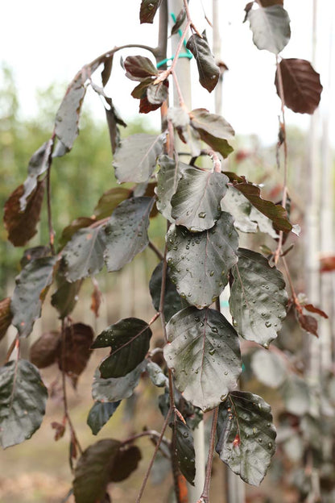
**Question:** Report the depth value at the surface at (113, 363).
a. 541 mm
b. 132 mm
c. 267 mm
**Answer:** a

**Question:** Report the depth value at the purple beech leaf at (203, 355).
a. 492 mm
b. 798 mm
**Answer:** a

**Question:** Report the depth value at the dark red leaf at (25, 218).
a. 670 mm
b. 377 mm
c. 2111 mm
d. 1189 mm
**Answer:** a

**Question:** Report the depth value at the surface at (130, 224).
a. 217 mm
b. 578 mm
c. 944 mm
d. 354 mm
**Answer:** b

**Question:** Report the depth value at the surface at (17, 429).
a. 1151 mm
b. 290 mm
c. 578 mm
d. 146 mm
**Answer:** c

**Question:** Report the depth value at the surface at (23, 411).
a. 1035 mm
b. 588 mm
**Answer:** b

